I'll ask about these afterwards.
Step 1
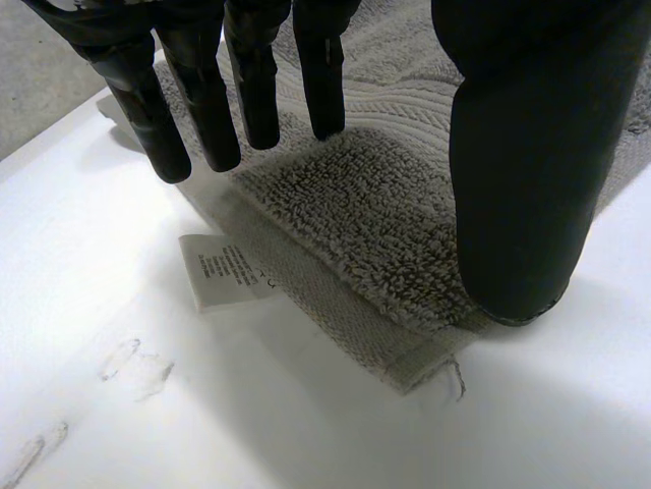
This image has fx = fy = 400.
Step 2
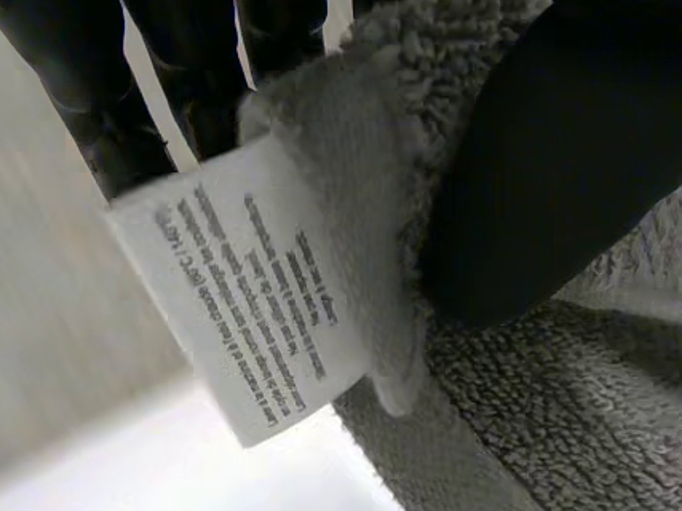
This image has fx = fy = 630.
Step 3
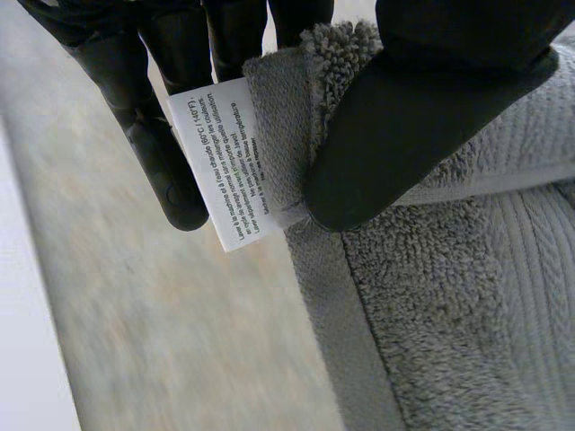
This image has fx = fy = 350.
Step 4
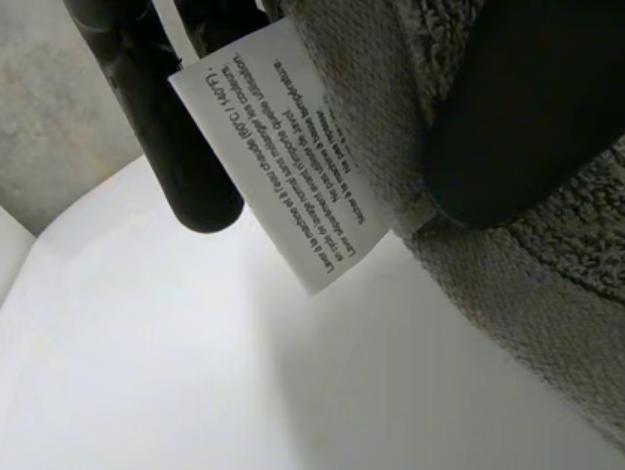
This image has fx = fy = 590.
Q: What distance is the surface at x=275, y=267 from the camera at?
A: ~0.250m.
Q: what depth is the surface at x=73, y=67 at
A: ~0.534m.
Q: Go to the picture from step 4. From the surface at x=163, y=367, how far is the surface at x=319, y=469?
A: ~0.110m.
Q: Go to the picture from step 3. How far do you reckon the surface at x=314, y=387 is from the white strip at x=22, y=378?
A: ~0.380m.
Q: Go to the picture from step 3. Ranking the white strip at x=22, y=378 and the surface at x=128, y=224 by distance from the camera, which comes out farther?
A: The surface at x=128, y=224.
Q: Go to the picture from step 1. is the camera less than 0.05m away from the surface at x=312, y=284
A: Nope.
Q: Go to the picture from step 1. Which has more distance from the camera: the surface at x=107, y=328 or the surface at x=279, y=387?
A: The surface at x=107, y=328.
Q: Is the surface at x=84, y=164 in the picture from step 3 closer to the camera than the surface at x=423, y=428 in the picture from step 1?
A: Nope.
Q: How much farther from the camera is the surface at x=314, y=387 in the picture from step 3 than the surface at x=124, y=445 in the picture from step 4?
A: 0.305m.
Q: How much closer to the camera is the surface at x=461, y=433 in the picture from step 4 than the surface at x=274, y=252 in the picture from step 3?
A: 0.424m.
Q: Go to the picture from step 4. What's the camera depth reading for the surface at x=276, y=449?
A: ~0.172m.
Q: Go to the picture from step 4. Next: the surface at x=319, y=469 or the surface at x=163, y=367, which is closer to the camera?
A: The surface at x=319, y=469.
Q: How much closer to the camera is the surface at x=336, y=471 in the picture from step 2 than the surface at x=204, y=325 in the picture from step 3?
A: 0.193m.
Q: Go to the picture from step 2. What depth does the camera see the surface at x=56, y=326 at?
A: ~0.549m.
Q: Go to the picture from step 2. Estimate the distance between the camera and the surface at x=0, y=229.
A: ~0.525m.
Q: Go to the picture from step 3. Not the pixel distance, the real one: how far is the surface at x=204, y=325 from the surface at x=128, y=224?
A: ~0.201m.
